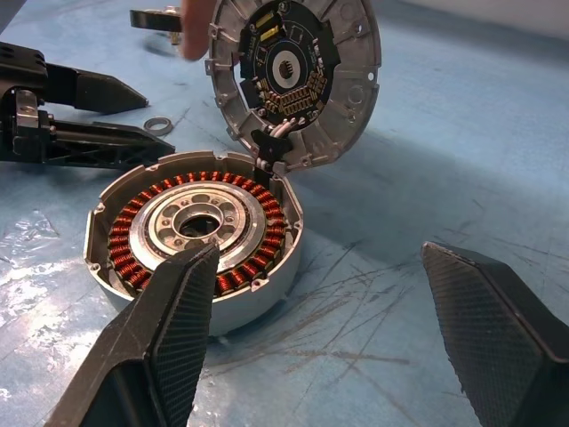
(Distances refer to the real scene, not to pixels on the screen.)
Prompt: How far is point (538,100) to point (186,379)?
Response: 0.377 metres

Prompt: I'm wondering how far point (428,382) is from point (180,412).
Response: 0.110 metres

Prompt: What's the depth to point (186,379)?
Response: 0.073 metres

